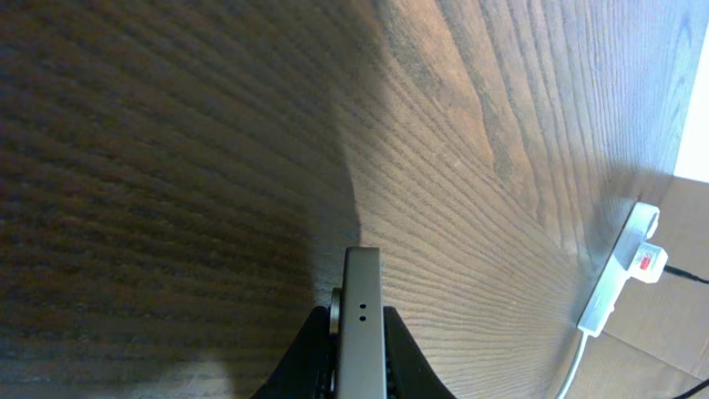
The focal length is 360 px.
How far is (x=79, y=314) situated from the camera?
6.1cm

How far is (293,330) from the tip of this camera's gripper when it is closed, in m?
0.02

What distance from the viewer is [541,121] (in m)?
0.18

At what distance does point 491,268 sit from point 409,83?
0.13 meters

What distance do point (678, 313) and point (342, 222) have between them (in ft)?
3.23

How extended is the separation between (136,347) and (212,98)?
0.05 m

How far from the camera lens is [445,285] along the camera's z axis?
16.1 cm

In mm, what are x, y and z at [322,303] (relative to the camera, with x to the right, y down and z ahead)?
(-10, 30, 106)

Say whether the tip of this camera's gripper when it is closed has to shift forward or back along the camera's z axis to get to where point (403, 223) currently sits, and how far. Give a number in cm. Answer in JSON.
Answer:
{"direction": "forward", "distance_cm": 2.6}

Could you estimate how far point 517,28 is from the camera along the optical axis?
0.428 feet

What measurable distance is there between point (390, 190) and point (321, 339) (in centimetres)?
5.1

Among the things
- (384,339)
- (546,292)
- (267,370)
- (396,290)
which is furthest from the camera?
(546,292)

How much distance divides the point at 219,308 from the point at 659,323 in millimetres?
1003

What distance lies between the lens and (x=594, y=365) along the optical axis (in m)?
0.81

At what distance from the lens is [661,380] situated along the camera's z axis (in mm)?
744

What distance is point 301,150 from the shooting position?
82 mm

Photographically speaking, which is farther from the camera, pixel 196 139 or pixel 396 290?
pixel 396 290

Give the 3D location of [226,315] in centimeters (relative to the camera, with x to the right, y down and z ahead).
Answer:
(-3.0, 2.7, 8.3)

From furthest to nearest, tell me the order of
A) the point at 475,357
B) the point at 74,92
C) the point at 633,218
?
the point at 633,218 > the point at 475,357 > the point at 74,92

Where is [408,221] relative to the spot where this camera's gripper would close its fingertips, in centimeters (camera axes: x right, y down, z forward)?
(1.8, -2.6, 2.8)

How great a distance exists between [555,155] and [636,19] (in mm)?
115

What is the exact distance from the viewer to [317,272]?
3.92 inches

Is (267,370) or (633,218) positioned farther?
(633,218)

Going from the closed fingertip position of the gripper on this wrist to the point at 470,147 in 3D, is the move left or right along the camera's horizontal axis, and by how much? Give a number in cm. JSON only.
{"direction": "right", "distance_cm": 4.3}

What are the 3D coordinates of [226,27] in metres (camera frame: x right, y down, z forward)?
(-0.023, -0.030, 0.062)

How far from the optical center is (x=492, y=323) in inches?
9.08

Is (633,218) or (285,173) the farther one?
(633,218)
